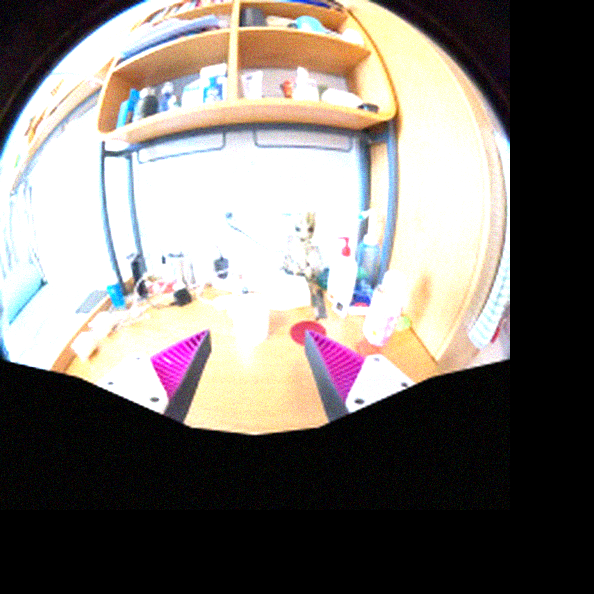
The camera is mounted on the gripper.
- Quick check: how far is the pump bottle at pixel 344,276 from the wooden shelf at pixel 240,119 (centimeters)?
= 48.9
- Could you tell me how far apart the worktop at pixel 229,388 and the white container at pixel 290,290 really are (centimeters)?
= 30.2
